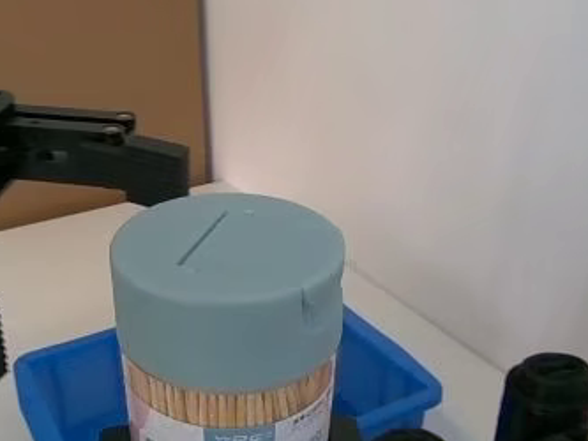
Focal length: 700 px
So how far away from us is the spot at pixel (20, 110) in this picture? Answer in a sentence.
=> From the lens, the spot at pixel (20, 110) is about 20.7 cm away.
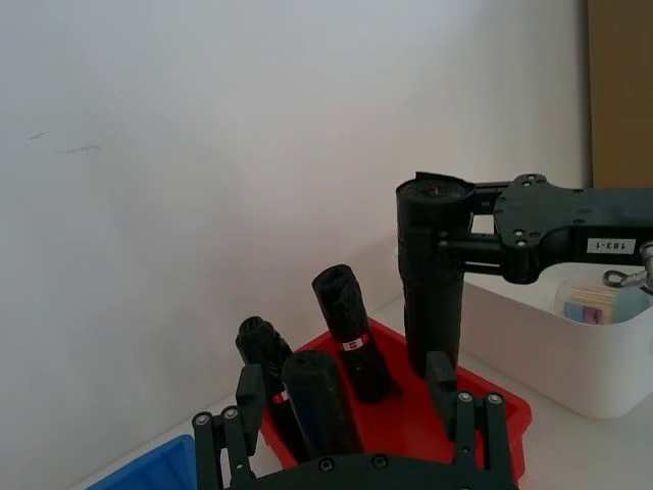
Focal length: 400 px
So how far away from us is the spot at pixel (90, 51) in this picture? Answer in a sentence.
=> From the lens, the spot at pixel (90, 51) is about 40.4 cm away.
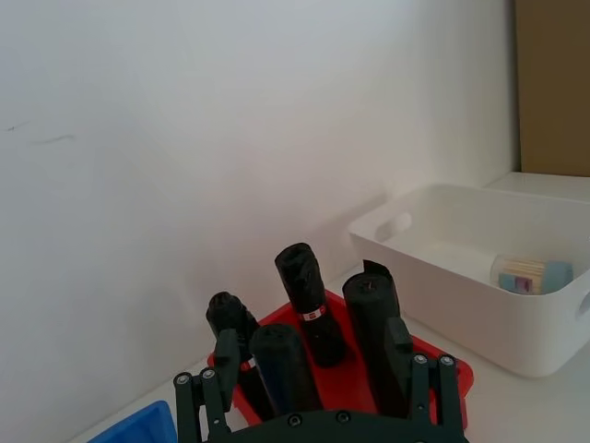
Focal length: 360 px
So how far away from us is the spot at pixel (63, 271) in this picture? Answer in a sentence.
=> From the lens, the spot at pixel (63, 271) is about 42.6 cm away.
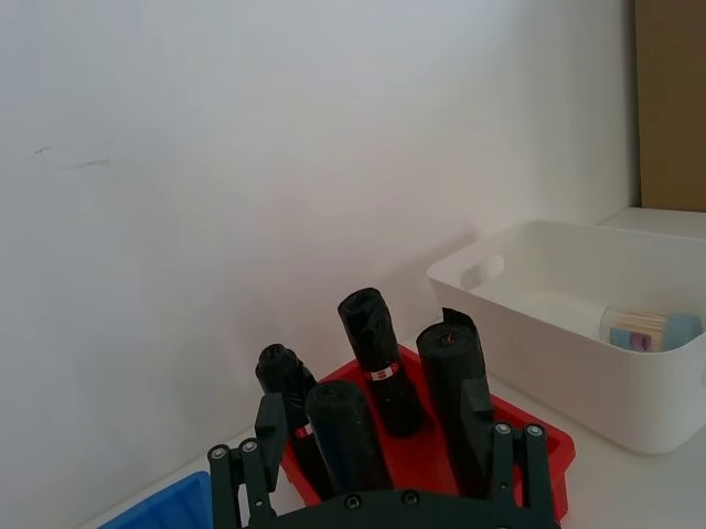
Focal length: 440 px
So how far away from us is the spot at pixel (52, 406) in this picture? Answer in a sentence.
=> From the lens, the spot at pixel (52, 406) is about 43.5 cm away.
